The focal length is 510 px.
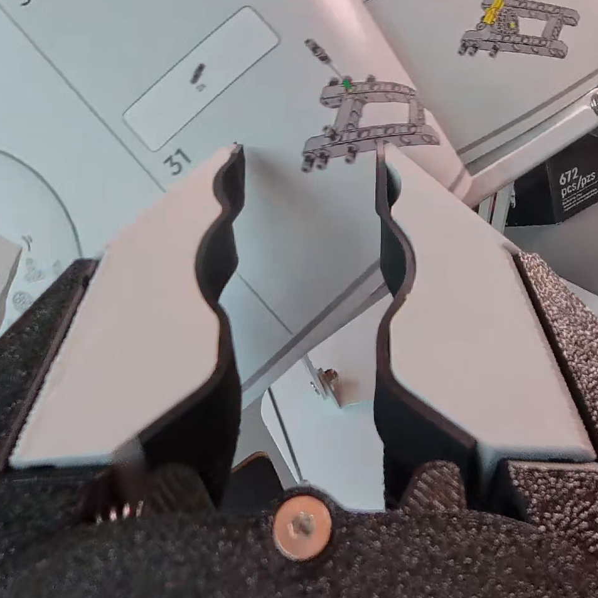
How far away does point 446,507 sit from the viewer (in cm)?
6.1

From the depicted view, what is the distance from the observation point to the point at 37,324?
8.4 centimetres

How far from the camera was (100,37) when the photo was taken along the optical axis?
0.166m

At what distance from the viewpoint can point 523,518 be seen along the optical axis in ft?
0.208

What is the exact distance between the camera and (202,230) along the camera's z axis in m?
0.100

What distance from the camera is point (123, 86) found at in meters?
0.170

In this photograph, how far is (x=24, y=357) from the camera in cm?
7.9

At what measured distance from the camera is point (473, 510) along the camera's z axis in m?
0.070

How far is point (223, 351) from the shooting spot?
7.9 centimetres
